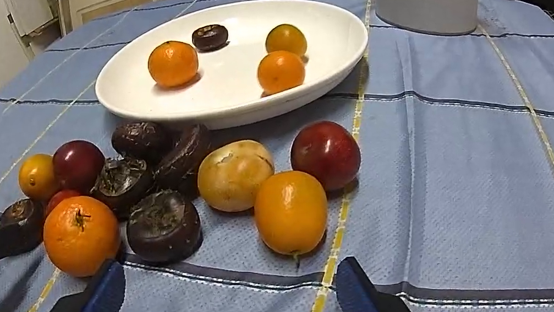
To pick up the orange kumquat seen at x=290, y=211, how wide is it across?

3.5 cm

From where this photo was taken, how far away is the mandarin seen at x=81, y=236?

16.1 cm

